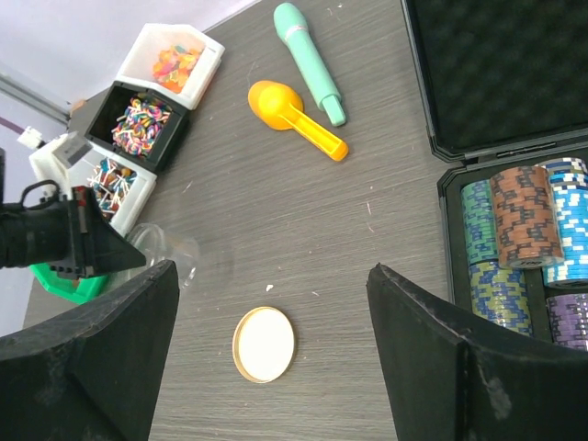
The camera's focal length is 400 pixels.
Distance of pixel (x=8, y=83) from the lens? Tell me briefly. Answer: 87.8 centimetres.
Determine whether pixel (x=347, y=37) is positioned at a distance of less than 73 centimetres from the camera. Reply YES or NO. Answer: YES
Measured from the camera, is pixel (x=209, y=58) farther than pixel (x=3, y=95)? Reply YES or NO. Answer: NO
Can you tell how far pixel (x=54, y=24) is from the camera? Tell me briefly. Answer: About 75.5 centimetres.
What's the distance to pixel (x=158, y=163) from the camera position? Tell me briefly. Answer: Approximately 63.6 centimetres.
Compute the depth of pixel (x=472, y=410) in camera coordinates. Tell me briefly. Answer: Approximately 7.1 centimetres.
